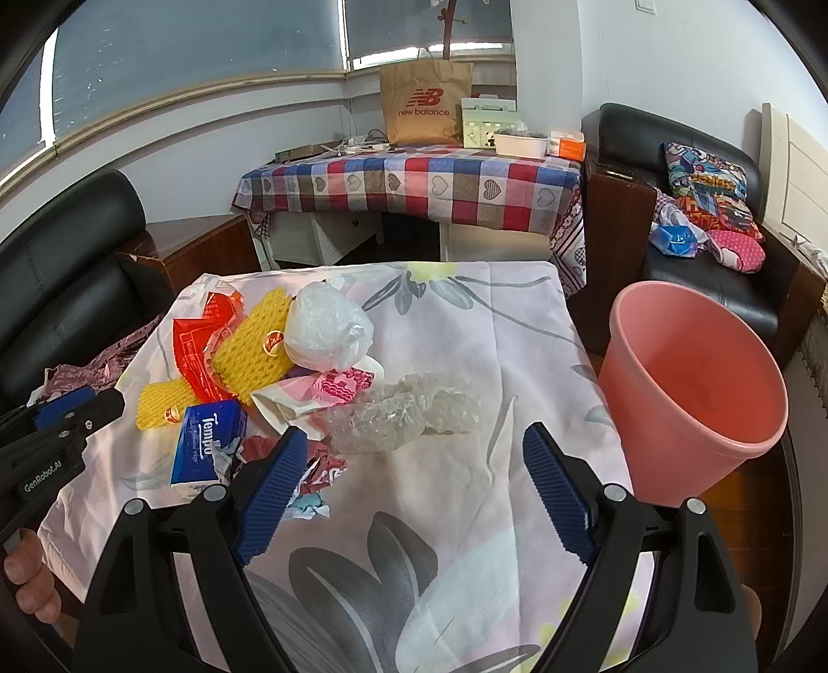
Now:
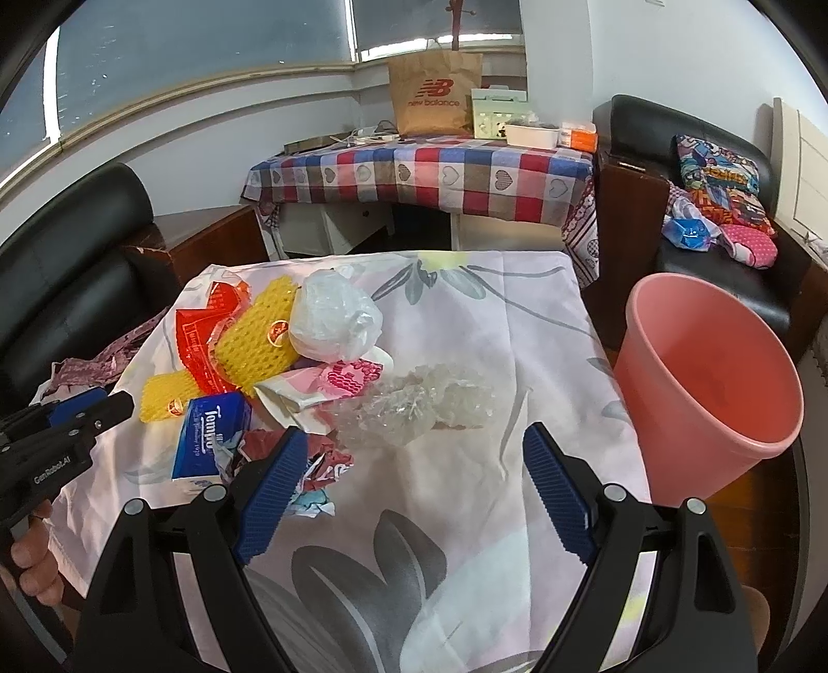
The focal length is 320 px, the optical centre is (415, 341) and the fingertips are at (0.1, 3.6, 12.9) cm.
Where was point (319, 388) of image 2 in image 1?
[313, 396]
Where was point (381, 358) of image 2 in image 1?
[372, 367]
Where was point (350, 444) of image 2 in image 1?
[344, 450]
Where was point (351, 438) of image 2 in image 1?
[345, 444]
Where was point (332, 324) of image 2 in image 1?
[326, 335]
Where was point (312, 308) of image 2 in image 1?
[306, 319]
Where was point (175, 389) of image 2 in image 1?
[171, 397]
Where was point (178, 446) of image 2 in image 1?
[176, 453]
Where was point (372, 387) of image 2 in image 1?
[364, 395]
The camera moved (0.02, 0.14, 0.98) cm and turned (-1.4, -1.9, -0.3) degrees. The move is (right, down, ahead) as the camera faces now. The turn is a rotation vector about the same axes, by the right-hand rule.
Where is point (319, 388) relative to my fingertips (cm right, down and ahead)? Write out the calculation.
Same point in image 1: (313, 396)
Lens distortion: small
Without the rotation = (313, 396) rotated by (1.4, 1.9, 0.3) degrees = (325, 387)
Parallax in x = 325 - 319 = 6 px, too small to triangulate
Depth by eye: about 19.0 cm
Right of the camera: about -5.9 cm
Down from the camera: about 2.9 cm
Offset = (right, down, depth) - fingertips = (-5.9, 2.9, 19.0) - (0.1, 3.6, 12.9) = (-6.0, -0.7, 6.1) cm
Is that point where the fingertips would close? no
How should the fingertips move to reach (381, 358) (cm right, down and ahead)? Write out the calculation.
Same point in image 1: (372, 367)
Lens distortion: small
Without the rotation = (372, 367) rotated by (1.4, 1.9, 0.3) degrees = (383, 359)
Parallax in x = 383 - 381 = 2 px, too small to triangulate
Depth by eye: about 21.8 cm
Right of the camera = (x - centre x) * depth / focal length = (381 - 415) * 21.8 / 320 = -2.3 cm
Down from the camera = (y - centre y) * depth / focal length = (358 - 341) * 21.8 / 320 = 1.2 cm
Offset = (right, down, depth) - fingertips = (-2.3, 1.2, 21.8) - (0.1, 3.6, 12.9) = (-2.4, -2.4, 8.9) cm
Is that point where the fingertips would close? no
